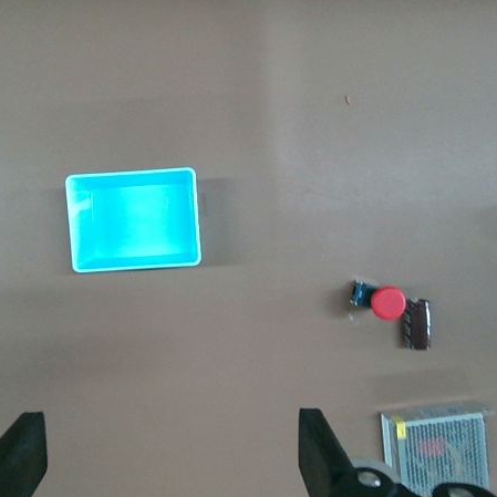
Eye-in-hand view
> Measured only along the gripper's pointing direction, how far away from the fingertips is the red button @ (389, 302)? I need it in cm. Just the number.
30.9
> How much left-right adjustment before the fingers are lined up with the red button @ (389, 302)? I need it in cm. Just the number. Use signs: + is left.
-21.7
